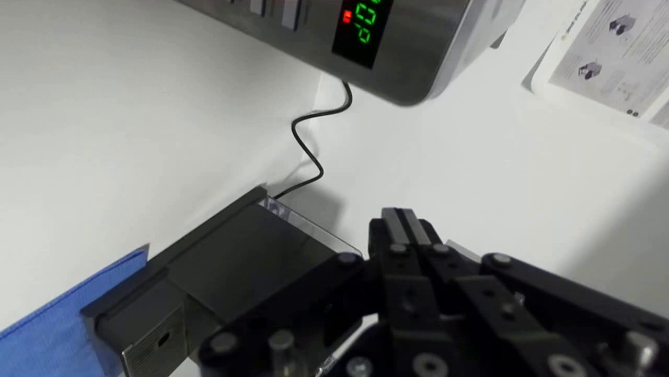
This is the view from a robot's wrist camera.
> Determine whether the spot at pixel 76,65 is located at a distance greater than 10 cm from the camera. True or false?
True
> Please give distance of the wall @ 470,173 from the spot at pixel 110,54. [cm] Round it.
53 cm
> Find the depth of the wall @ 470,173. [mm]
637 mm
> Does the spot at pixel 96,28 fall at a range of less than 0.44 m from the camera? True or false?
True
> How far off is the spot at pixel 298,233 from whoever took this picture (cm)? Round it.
68 cm
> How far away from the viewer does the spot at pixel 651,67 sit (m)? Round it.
0.44 m
